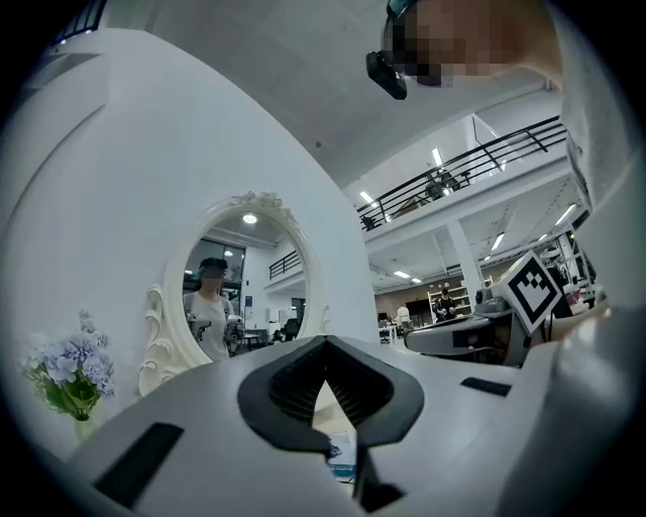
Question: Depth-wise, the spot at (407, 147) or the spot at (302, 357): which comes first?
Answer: The spot at (302, 357)

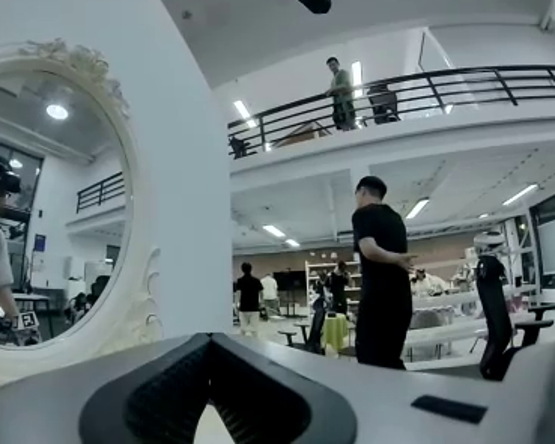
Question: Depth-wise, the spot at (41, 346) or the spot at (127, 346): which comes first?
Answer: The spot at (41, 346)

